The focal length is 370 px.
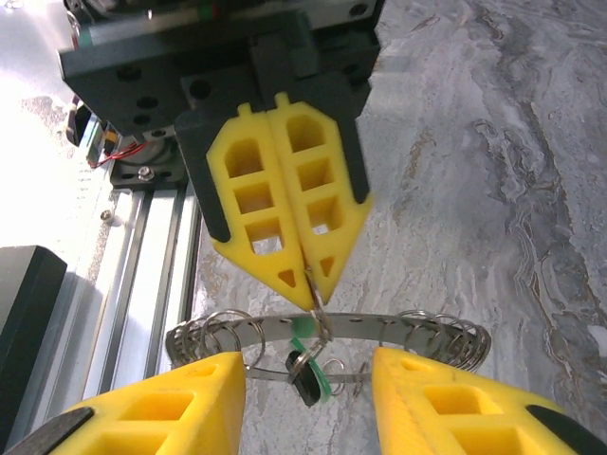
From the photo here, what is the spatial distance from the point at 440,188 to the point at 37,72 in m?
0.478

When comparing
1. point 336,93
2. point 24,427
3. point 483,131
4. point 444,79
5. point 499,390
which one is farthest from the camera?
point 444,79

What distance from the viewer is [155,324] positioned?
0.890 feet

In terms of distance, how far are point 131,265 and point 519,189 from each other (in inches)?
13.32

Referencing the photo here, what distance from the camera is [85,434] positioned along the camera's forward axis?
0.190 feet

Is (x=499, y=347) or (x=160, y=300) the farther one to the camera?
(x=160, y=300)

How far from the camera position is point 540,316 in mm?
265

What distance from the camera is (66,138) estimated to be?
0.376 meters

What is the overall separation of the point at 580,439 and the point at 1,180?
449 mm

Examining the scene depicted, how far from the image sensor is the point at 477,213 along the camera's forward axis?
314 mm

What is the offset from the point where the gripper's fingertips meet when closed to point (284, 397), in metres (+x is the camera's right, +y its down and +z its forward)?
(-0.015, 0.076, 0.148)

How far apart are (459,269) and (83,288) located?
29.3cm

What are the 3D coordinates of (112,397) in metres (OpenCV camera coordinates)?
(-0.036, 0.032, 0.069)

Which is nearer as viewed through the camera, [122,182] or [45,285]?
[45,285]

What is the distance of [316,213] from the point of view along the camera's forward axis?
11.7 cm

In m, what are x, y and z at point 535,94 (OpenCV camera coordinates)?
(0.248, -0.144, 0.394)

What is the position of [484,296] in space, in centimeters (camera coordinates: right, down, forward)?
(13.4, 5.1, 27.5)

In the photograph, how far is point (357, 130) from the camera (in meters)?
0.112

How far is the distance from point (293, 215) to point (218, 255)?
0.659 ft

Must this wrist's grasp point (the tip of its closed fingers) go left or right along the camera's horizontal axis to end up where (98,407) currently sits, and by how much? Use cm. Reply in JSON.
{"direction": "left", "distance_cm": 3.8}

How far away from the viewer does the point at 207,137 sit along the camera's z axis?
0.105 metres

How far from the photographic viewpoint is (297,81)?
0.108m

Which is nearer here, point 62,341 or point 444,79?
point 62,341

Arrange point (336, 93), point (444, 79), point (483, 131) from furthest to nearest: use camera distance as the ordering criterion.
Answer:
point (444, 79), point (483, 131), point (336, 93)

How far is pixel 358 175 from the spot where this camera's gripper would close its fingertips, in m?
0.057

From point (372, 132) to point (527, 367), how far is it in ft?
0.790

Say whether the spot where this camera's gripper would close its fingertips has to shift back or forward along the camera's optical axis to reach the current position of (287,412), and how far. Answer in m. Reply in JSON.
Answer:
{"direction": "forward", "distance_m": 0.143}
